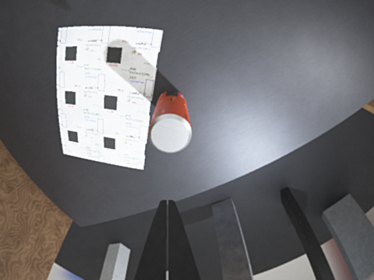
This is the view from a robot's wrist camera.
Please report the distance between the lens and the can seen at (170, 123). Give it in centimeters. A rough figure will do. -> 20cm
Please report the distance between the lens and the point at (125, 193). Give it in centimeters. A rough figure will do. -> 43cm
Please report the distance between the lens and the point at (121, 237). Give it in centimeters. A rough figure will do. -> 190cm
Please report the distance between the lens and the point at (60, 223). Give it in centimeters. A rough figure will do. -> 53cm
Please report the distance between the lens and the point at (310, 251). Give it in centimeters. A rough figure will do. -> 100cm
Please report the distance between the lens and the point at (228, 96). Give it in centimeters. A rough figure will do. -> 33cm
